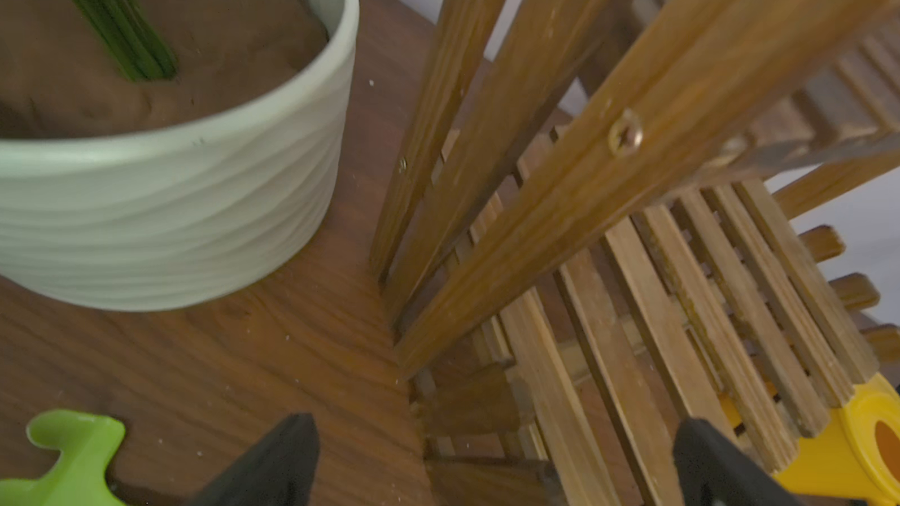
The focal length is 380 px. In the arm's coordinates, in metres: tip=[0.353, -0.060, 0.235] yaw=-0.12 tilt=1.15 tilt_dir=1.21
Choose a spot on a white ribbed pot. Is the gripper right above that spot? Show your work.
White ribbed pot: pixel (143, 220)
Where the gripper would land: (344, 471)
Offset right in the picture ≈ -0.116 m
Offset up in the picture ≈ 0.073 m
Picture right, in the arm's axes = (cos(yaw), sin(yaw)) = (cos(-0.12), sin(-0.12)) = (0.993, -0.120)
Picture up, in the arm's axes = (-sin(yaw), cos(yaw)) = (0.120, 0.993)
Move = offset right * picture right + offset up * picture up = -0.116 * (0.993, -0.120) + 0.073 * (0.120, 0.993) = (-0.106, 0.086) m
New position = tip + move = (0.353, -0.060) + (-0.106, 0.086) = (0.247, 0.026) m
Distance to move = sqrt((-0.106)^2 + 0.086^2) = 0.136 m
Lined up (within 0.02 m)? 0.136 >= 0.02, so no
